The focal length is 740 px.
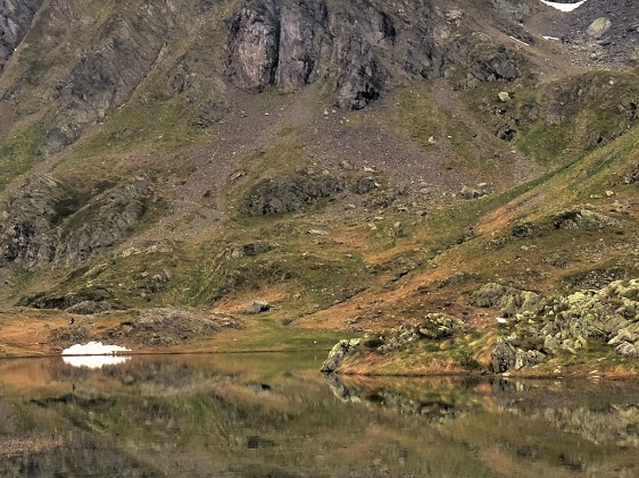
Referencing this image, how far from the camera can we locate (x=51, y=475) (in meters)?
28.4

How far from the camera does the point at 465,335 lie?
73.5 m

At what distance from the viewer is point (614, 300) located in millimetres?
65243

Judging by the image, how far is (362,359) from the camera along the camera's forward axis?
7825 cm

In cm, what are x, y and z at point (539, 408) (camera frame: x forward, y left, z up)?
(4198, -1314, -1014)

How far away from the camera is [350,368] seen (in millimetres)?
77040

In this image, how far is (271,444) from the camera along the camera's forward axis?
3438cm

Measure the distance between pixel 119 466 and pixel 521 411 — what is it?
22.5 metres

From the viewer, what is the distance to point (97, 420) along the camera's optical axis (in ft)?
149

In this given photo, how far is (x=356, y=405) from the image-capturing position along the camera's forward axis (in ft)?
160

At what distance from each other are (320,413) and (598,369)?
959 inches

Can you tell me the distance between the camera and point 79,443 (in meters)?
36.5

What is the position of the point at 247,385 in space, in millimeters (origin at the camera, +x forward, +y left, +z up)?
(68328, 6338, -13764)

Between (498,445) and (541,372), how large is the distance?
3078 centimetres

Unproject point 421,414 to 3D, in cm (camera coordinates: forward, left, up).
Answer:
(4237, -607, -1049)
